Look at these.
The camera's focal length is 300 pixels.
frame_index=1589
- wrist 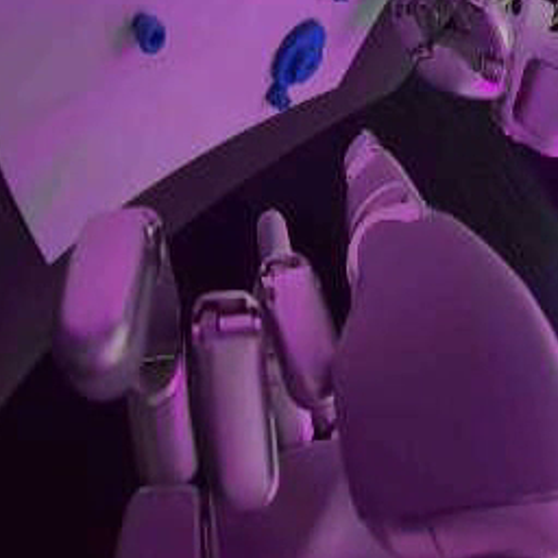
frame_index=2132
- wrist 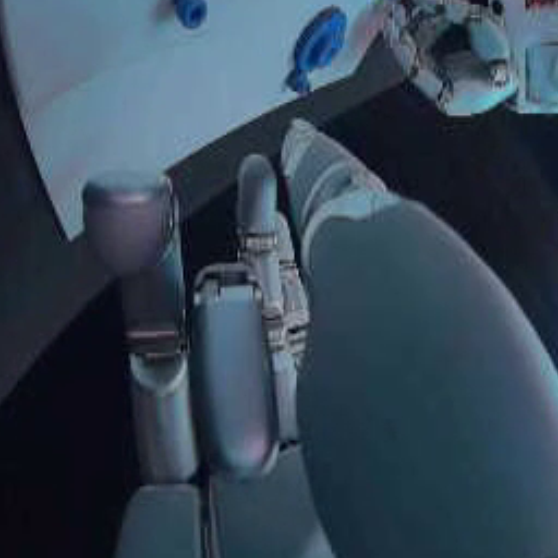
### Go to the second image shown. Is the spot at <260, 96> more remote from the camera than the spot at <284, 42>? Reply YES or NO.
YES

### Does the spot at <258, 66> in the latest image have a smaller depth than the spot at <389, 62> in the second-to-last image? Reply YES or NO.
YES

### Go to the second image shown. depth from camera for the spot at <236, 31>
Roughly 17.0 cm

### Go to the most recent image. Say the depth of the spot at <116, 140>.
Roughly 16.5 cm

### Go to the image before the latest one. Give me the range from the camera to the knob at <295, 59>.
Roughly 23.9 cm

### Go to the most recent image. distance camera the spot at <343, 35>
Roughly 24.0 cm

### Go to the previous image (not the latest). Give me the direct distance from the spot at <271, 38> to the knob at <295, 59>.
Roughly 3.7 cm

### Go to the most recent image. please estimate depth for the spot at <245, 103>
Roughly 25.4 cm

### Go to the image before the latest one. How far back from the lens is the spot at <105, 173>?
Roughly 18.2 cm

